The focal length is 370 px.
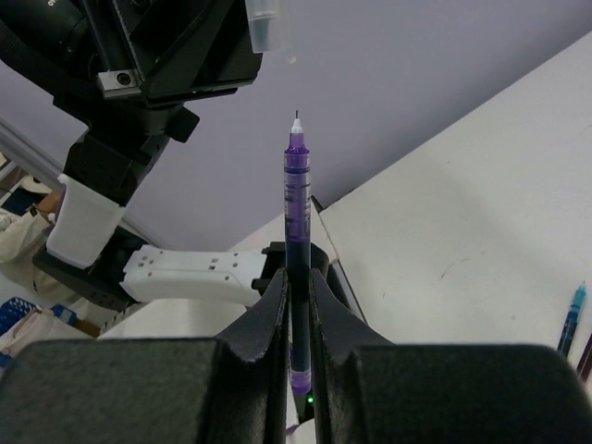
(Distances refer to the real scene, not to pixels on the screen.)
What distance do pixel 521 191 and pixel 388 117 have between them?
0.891ft

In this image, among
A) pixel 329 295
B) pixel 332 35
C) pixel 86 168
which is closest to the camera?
pixel 329 295

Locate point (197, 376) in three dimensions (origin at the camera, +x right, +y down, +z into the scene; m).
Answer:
(-0.010, 0.015, 0.036)

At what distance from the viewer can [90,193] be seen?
12.77 inches

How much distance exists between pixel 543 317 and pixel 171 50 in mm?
406

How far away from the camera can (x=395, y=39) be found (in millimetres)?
582

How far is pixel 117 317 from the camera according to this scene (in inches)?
33.67

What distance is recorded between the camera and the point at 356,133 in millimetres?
663

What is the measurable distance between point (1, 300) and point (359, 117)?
2.398 m

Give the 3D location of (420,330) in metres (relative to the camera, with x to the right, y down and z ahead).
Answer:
(0.139, 0.122, 0.431)

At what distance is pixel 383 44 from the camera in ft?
1.916

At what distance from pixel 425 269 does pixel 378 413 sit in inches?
18.65

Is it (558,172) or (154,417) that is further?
(558,172)

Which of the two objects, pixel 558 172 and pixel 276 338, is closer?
pixel 276 338

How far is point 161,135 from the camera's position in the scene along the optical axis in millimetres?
299

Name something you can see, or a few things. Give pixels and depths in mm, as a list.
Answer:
- cap [268, 23]: 117 mm
- uncapped purple pen [296, 203]: 132 mm

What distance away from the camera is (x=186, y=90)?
6.77 inches

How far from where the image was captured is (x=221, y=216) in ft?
2.319
